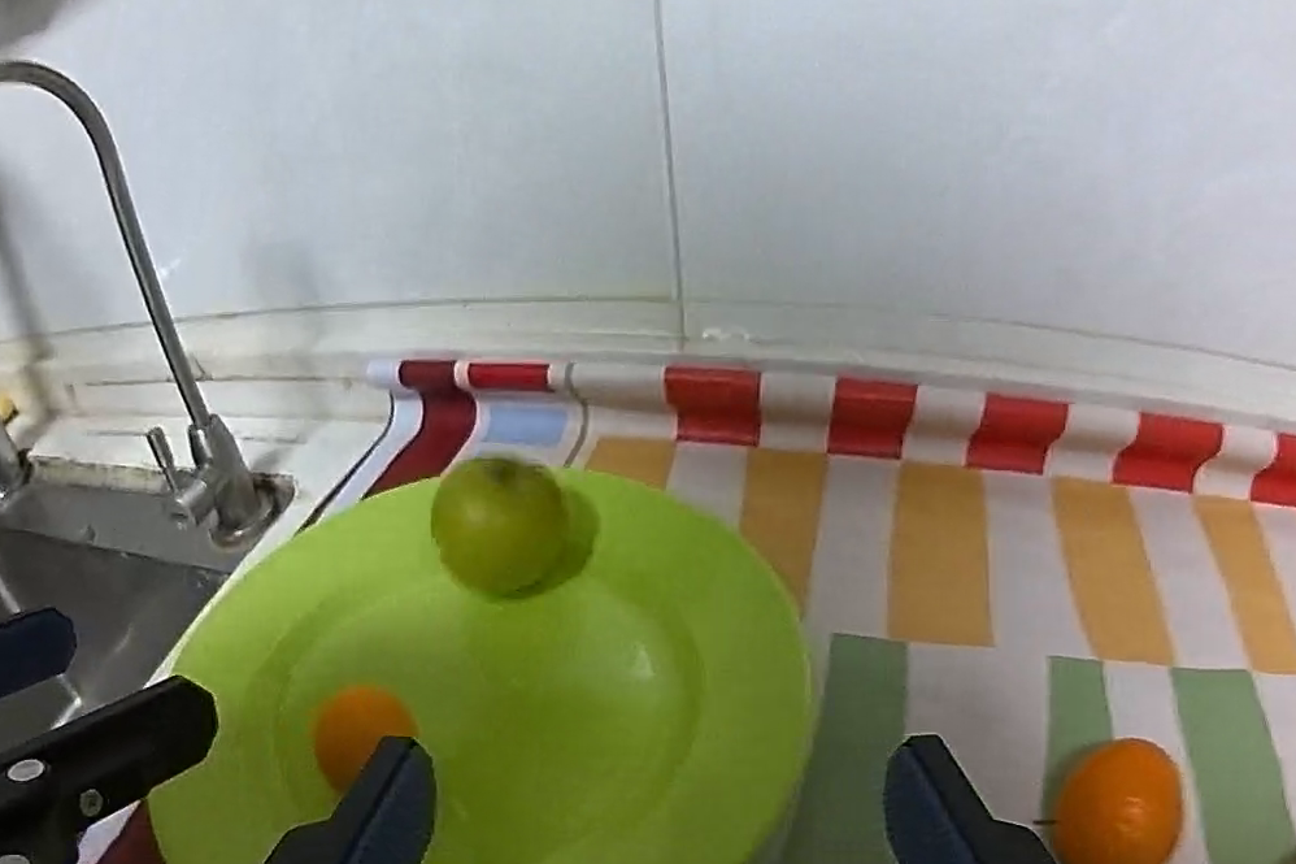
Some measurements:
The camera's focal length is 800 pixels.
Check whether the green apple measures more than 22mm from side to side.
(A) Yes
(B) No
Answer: (A)
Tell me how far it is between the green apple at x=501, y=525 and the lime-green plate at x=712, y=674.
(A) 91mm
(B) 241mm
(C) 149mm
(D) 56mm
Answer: (A)
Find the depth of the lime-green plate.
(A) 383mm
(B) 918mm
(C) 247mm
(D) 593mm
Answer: (C)
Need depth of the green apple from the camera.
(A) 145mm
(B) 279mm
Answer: (B)
